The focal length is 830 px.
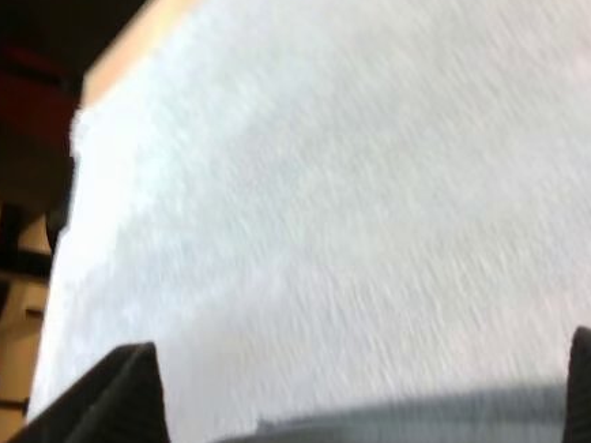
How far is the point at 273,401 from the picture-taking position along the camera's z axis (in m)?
0.368

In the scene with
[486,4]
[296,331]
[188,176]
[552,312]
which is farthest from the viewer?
[188,176]

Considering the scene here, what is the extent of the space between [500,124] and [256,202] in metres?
0.167

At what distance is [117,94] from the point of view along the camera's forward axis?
651 millimetres

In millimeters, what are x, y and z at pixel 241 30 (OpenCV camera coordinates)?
(-31, -110, 477)

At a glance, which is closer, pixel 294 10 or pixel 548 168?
pixel 548 168

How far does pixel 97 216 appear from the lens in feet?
2.068

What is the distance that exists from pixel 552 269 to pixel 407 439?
0.271 ft

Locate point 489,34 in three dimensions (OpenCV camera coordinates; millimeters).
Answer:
(70, -67, 295)

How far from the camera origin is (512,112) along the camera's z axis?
0.914ft

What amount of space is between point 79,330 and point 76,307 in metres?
0.024

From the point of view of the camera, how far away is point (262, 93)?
439 millimetres

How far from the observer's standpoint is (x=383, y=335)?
31.3 centimetres

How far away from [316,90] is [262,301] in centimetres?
10.4

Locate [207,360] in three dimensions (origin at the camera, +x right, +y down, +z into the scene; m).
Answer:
(-0.045, 0.072, 0.429)

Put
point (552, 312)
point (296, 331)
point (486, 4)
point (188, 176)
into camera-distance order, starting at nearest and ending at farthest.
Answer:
point (552, 312) < point (486, 4) < point (296, 331) < point (188, 176)

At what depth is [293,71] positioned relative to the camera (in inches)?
16.30

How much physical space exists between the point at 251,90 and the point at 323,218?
117mm

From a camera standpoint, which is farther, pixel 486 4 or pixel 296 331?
pixel 296 331

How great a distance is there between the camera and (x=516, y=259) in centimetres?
26.4

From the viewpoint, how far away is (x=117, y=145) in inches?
24.62

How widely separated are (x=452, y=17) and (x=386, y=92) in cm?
4.3

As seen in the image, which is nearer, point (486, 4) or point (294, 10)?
point (486, 4)
